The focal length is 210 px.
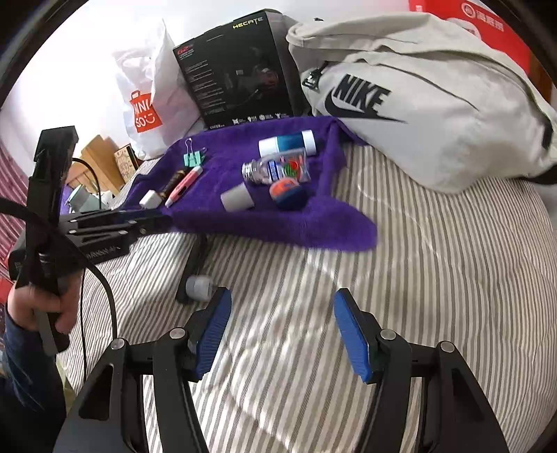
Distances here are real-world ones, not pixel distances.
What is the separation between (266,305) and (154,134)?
0.450m

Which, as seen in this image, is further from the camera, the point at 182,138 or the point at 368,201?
the point at 182,138

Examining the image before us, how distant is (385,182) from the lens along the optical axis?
232mm

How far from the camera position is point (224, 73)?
309 millimetres

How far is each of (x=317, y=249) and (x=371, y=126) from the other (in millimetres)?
168

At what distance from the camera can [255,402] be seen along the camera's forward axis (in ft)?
0.430

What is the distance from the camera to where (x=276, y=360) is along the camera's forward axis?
0.151m

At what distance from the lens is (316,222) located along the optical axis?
0.179 meters

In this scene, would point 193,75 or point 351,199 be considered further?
point 193,75

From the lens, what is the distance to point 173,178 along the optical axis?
13.10 inches

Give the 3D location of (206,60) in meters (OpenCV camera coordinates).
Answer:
(-0.147, -0.337, 0.286)

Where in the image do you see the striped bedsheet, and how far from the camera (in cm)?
(435, 279), 15.3 cm

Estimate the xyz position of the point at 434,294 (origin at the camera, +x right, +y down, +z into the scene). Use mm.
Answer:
(130, 49, 146)

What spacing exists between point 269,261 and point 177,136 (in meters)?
0.400

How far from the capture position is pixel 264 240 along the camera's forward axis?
0.727ft

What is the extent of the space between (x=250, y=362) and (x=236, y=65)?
0.442 meters

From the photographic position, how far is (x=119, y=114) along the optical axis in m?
0.542
